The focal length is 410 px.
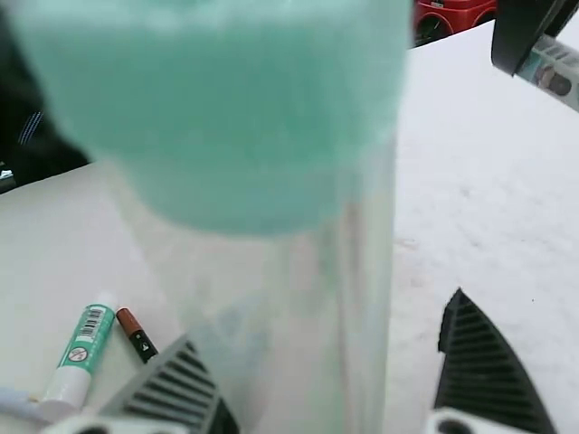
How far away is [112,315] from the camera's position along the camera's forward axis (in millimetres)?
282

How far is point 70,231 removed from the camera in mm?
381

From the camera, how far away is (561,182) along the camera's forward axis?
28.1cm

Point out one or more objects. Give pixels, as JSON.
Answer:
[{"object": "teal-edged pouch", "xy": [227, 118]}]

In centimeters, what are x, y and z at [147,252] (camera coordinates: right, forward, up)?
(-11.7, 33.6, -2.6)

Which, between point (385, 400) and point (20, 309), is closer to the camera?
point (385, 400)

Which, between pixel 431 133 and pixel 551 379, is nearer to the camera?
pixel 551 379

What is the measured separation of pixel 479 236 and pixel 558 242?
43 mm

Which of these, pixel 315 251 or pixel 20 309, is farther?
pixel 20 309

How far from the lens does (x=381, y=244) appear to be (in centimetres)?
21.2

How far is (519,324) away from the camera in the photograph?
0.723 feet

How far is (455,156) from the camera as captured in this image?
325 millimetres

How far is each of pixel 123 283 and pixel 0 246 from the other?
0.17 meters

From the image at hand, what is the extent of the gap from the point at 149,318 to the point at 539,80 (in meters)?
0.26

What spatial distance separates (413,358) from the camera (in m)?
0.22

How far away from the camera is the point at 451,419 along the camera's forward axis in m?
0.06

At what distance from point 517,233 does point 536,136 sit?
0.342 feet

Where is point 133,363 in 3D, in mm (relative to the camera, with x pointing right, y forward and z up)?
(-101, 265, -92)
